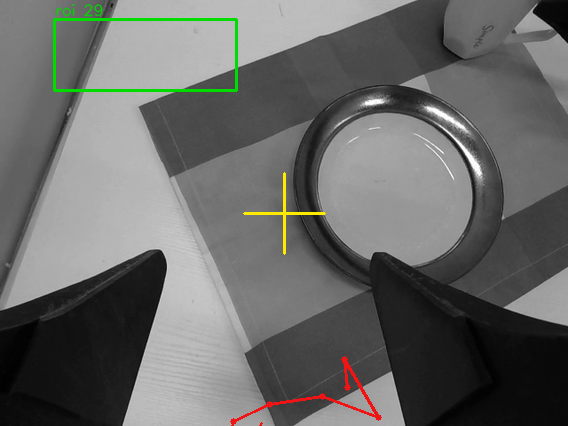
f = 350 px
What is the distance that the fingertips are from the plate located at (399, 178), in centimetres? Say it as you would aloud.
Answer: twenty-seven centimetres
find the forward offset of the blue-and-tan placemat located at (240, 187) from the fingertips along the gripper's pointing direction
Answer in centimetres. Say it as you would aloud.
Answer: eighteen centimetres
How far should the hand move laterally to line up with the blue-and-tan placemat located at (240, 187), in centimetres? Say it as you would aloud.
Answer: left by four centimetres
